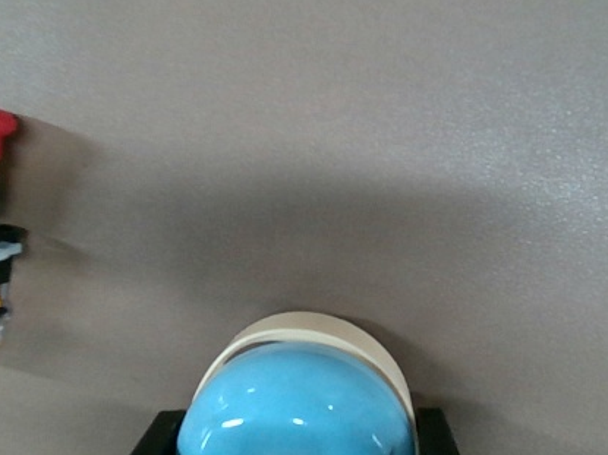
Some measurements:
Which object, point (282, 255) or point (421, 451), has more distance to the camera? point (282, 255)
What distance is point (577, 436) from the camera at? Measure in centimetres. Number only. 15.0
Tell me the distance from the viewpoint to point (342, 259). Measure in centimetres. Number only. 16.1
